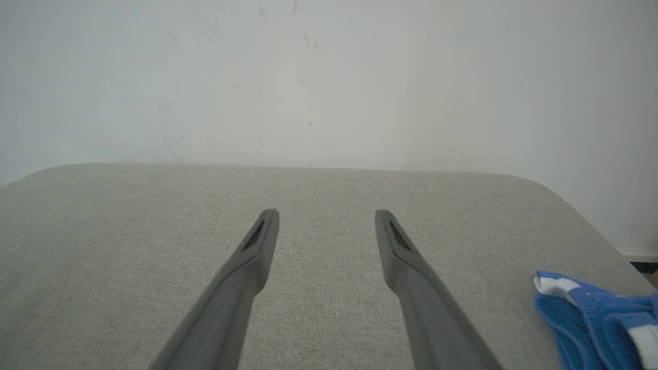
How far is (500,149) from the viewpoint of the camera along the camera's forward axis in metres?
0.531

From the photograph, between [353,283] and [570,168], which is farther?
[570,168]

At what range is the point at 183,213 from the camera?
34.2 centimetres

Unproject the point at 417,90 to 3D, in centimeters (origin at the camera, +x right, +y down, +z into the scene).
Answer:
(17.7, -18.4, 49.4)

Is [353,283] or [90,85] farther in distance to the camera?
[90,85]

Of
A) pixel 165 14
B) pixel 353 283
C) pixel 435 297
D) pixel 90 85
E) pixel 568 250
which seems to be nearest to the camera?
pixel 435 297

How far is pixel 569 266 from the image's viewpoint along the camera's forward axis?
0.258m

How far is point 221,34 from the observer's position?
1.612ft

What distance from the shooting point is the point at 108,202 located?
0.377 m

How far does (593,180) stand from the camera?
0.536m

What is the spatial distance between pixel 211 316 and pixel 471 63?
0.550 m

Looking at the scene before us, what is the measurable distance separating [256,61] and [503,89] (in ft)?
1.582

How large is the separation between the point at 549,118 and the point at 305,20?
1.664 feet

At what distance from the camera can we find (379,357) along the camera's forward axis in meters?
0.190

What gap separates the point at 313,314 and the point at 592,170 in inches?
26.71

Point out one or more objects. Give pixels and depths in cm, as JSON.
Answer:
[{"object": "garment", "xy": [597, 321], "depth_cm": 16.3}]

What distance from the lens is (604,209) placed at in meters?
0.570

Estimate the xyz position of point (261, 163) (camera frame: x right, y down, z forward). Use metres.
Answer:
(-0.166, -0.053, 0.646)
